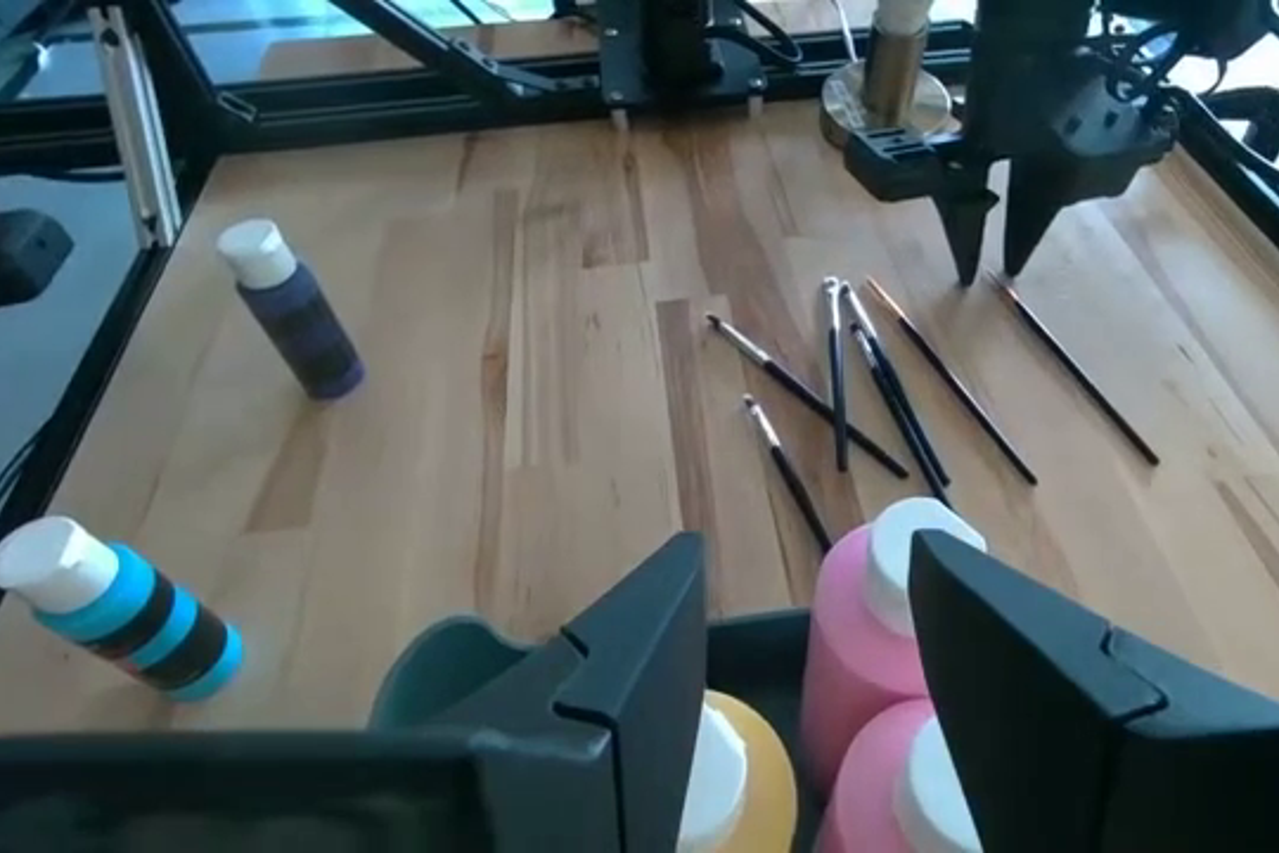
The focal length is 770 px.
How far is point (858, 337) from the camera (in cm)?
44.7
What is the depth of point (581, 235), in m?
0.511
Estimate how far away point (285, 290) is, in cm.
37.2
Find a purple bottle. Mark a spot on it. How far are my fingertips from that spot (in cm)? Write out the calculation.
Where the fingertips would meet: pixel (824, 556), depth ≈ 10.9 cm
Purple bottle: pixel (297, 309), depth ≈ 38.0 cm
Forward = object depth - fingertip depth = 38.0 - 10.9 = 27.1 cm
Right of the fingertips ≈ -23.7 cm
Down from the fingertips ≈ -7.7 cm
Distance = √(forward² + right² + down²) = √(27.1² + (-23.7)² + (-7.7)²) = 36.8 cm
